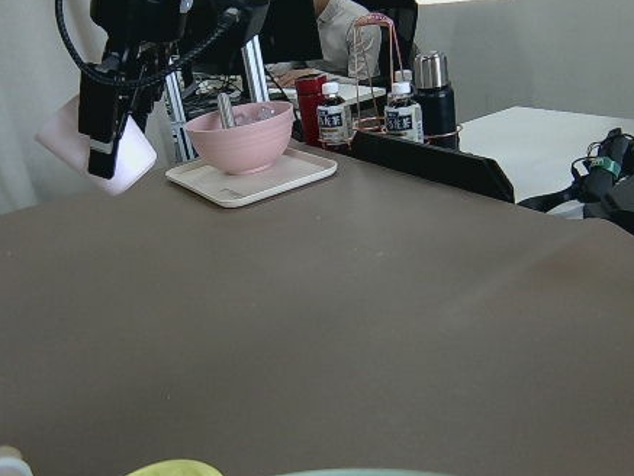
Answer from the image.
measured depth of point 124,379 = 0.623 m.
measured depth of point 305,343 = 0.633 m.
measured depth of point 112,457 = 0.519 m.
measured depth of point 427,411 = 0.511 m.
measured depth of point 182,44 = 0.545 m.
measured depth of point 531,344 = 0.570 m.
